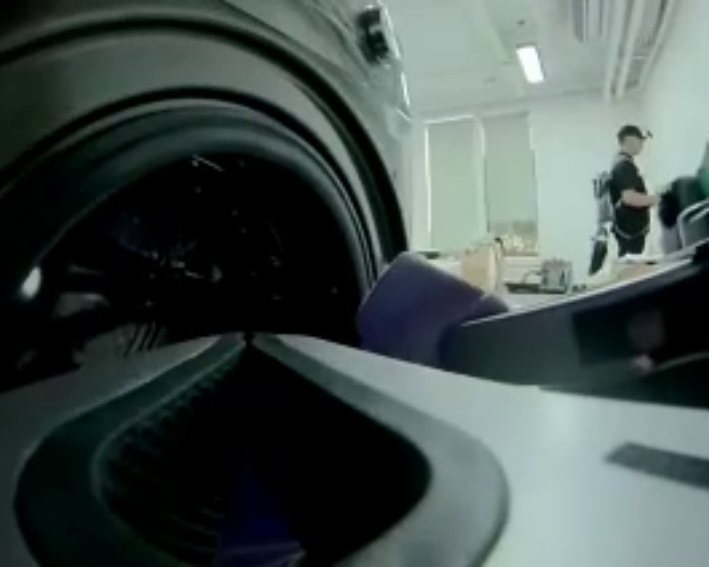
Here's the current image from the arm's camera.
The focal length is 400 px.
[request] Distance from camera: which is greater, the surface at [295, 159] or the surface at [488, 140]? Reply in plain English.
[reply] In this photo, of the surface at [295, 159] and the surface at [488, 140], the more distant one is the surface at [488, 140].
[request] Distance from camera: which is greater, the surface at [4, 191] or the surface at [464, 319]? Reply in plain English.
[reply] In this photo, of the surface at [4, 191] and the surface at [464, 319], the more distant one is the surface at [464, 319].
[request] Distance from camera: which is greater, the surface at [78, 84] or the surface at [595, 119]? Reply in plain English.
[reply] In this photo, of the surface at [78, 84] and the surface at [595, 119], the more distant one is the surface at [595, 119].
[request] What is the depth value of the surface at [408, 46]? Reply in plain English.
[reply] The camera's distance to the surface at [408, 46] comes out to 395.0 cm.
